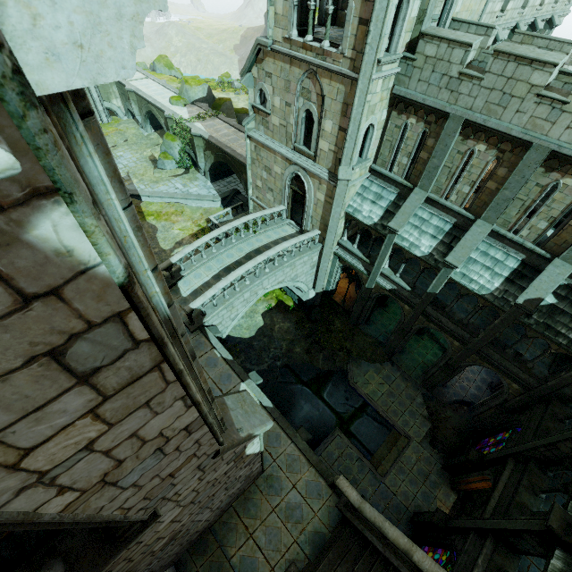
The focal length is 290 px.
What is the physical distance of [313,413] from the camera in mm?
18078

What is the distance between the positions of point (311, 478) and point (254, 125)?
1840cm

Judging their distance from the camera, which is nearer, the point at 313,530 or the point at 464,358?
the point at 313,530

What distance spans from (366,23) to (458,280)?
11.1 metres

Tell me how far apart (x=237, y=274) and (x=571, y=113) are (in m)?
13.5

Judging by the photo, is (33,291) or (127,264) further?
(127,264)

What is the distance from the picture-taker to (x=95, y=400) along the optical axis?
1.73 meters

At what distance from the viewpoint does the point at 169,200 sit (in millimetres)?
29266

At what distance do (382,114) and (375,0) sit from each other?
4619 mm

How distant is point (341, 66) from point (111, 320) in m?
14.1

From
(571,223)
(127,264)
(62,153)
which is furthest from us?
(571,223)

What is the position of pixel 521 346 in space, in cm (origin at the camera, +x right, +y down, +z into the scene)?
(1267, 324, 1538)

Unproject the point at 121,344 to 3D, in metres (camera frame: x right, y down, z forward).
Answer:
(-0.91, 0.32, 1.58)

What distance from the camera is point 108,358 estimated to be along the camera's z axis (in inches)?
62.1

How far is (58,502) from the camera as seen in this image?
6.98 ft

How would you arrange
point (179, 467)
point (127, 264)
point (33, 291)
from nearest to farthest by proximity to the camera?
point (33, 291)
point (127, 264)
point (179, 467)

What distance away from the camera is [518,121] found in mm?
10250

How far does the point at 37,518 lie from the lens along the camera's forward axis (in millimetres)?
2012

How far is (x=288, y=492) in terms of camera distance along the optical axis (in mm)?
10156

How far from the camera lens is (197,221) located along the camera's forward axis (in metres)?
28.1

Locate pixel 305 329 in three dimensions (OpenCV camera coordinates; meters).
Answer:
(1.43, 3.23, 21.30)

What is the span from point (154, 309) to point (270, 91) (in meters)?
17.0
